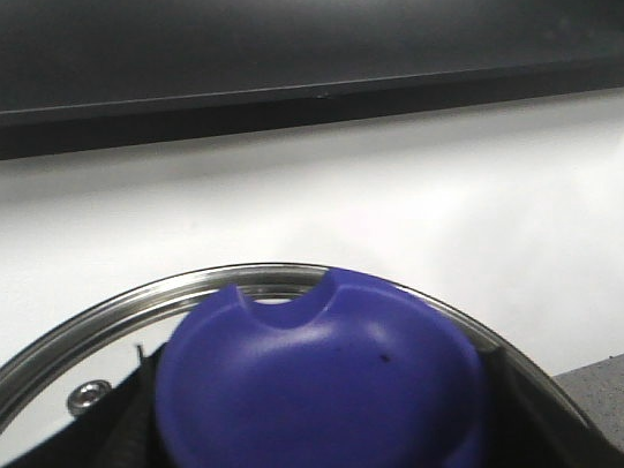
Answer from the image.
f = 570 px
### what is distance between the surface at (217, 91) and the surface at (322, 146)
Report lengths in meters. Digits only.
0.114

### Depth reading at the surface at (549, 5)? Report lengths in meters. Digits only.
0.328

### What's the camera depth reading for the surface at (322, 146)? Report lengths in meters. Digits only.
0.366

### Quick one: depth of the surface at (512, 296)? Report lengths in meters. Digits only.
0.486

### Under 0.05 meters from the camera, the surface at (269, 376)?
No

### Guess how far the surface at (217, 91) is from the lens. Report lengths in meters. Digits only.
0.264

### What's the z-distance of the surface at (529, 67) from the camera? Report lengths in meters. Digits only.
0.321

